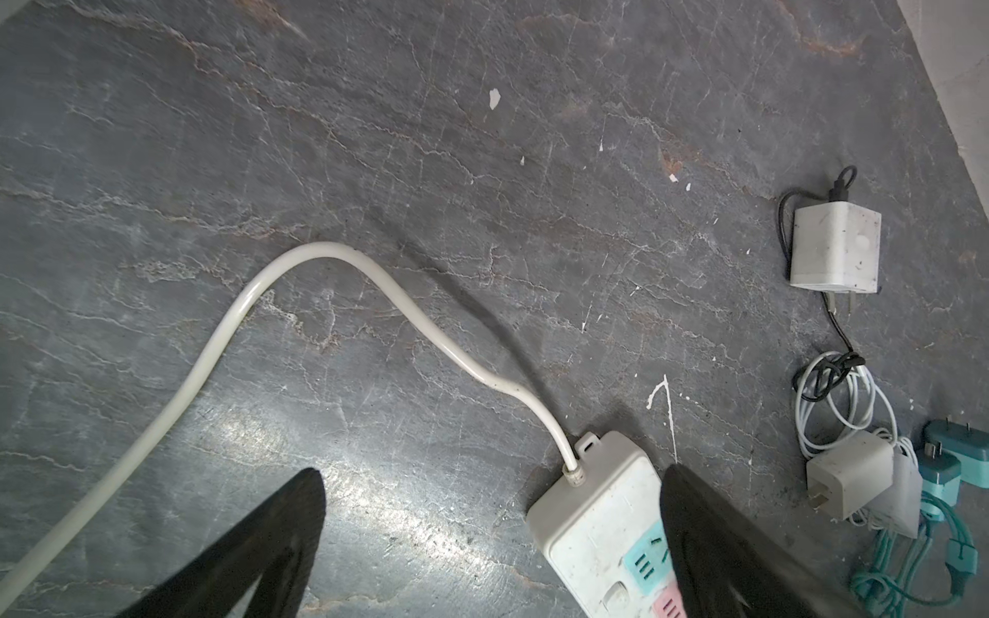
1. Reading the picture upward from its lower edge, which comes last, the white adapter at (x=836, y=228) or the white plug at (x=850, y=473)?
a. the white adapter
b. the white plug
a
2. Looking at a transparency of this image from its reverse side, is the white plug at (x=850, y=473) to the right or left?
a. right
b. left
b
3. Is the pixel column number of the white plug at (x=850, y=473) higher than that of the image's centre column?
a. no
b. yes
b
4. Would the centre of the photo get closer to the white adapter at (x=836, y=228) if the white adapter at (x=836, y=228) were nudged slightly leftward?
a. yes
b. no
a
